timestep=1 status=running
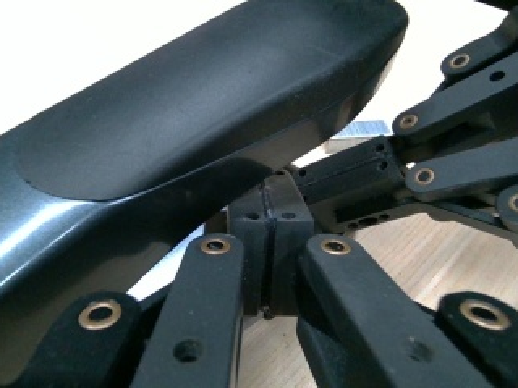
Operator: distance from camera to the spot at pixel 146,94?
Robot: 6.3 cm
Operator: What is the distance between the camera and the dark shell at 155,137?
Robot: 5.8 cm
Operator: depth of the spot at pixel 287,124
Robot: 7.0 cm
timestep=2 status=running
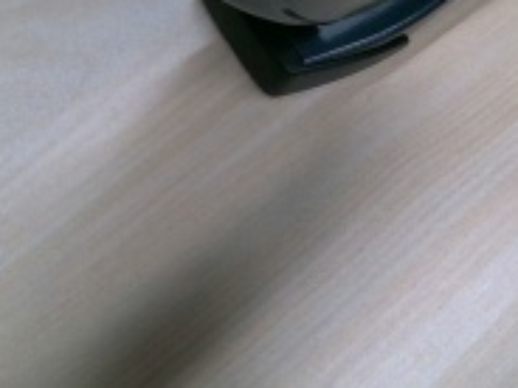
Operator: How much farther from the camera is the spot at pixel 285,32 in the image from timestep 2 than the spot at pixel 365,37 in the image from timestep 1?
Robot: 9.6 cm
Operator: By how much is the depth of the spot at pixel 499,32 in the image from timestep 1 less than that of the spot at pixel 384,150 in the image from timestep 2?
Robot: 8.0 cm
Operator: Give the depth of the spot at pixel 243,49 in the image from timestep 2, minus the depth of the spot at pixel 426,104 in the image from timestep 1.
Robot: 6.8 cm
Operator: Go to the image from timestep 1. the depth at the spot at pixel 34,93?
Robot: 20.1 cm
